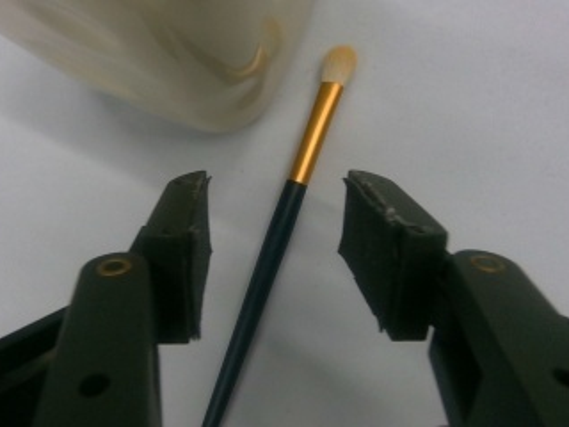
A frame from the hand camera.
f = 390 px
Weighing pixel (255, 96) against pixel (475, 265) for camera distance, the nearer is pixel (475, 265).
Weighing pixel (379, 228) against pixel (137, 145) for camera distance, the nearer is pixel (379, 228).
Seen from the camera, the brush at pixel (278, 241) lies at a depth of 0.135m.
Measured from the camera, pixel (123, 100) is 0.142m away.
